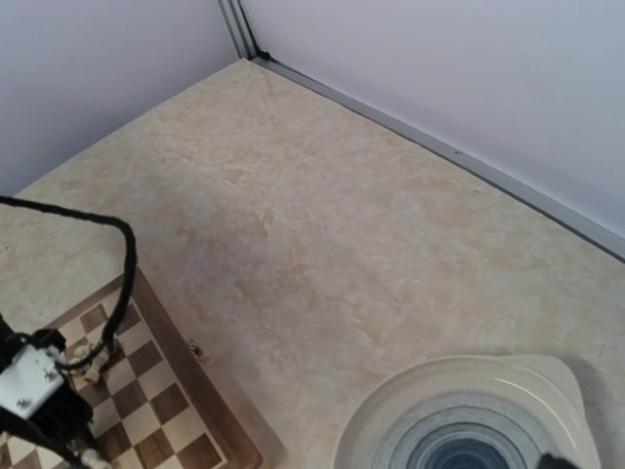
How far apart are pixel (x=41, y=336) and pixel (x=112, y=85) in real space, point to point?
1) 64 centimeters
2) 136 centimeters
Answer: 1
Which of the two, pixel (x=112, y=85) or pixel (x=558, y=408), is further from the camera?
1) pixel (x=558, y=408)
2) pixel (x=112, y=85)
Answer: 2
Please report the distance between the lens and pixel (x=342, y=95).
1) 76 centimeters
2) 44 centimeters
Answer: 1
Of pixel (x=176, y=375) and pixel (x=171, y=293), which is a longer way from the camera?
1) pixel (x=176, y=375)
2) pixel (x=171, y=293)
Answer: 2
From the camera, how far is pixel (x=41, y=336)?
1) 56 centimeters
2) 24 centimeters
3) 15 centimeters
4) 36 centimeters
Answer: 4
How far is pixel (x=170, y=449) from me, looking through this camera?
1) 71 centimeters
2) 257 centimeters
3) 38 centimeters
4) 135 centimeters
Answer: 3
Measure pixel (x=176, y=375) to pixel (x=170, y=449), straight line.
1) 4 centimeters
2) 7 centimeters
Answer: 2
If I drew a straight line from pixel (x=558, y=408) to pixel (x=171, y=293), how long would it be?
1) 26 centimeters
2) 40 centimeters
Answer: 2
